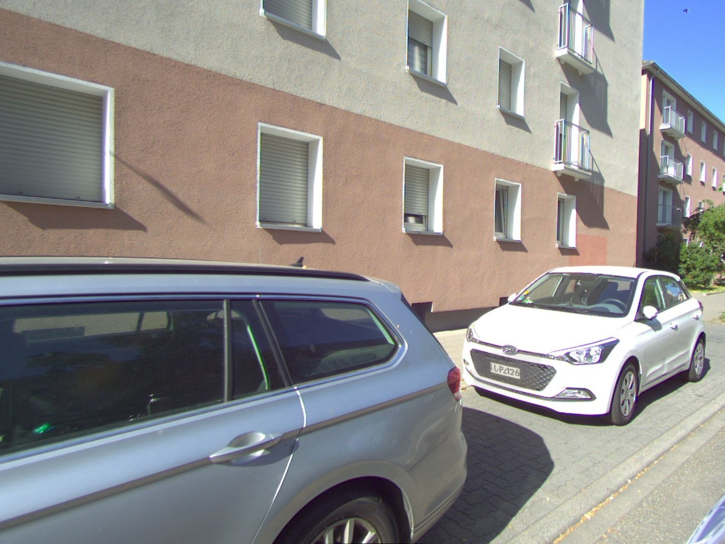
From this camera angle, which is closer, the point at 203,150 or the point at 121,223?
the point at 121,223

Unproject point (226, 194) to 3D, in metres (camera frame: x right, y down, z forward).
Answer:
(-1.81, -0.99, 6.08)

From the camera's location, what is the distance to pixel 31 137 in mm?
5054

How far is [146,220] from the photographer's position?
5470 millimetres

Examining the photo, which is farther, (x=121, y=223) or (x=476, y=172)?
(x=476, y=172)

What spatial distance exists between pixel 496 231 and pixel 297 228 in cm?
561

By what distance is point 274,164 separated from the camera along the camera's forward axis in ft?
22.5

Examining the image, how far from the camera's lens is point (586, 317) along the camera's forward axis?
4.51m

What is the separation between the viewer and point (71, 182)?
5.27 metres

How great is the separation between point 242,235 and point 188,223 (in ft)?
2.42

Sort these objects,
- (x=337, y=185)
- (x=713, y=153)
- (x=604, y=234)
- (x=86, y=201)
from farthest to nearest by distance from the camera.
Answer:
(x=713, y=153)
(x=604, y=234)
(x=337, y=185)
(x=86, y=201)

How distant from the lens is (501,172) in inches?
393

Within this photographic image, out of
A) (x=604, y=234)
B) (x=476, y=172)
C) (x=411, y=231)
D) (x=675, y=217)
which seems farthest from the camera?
(x=675, y=217)

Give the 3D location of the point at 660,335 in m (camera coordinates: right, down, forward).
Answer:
(3.22, 0.66, 4.73)

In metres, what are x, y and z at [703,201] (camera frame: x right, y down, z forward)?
(24.40, -4.85, 31.18)

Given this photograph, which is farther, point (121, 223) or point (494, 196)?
point (494, 196)

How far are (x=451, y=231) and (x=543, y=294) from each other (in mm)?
3786

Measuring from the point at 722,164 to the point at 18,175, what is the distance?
4424cm

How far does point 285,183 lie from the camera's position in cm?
700

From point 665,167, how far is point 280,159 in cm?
2865

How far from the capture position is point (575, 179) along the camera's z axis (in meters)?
12.2

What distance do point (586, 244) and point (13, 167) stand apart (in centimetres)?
1278

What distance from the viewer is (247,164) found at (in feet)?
20.4
